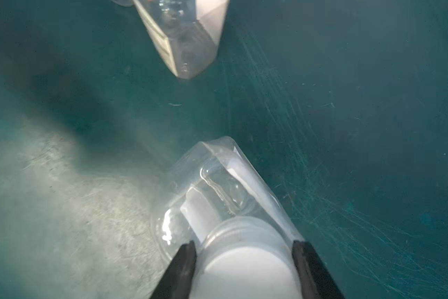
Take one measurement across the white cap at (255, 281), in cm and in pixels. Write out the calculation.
True size ≈ 3.5 cm
Opposite edges: (193, 281), (299, 281)
Size in the image = 299 - 193 = 106 px
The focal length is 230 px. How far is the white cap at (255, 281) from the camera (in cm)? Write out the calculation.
Depth = focal length · true size / size in the image = 230 · 3.5 / 106 = 7.6 cm
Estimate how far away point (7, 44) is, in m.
0.251
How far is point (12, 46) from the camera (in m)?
0.252
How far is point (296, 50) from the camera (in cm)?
31.0
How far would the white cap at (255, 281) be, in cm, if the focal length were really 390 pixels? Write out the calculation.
Depth = focal length · true size / size in the image = 390 · 3.5 / 106 = 12.9 cm
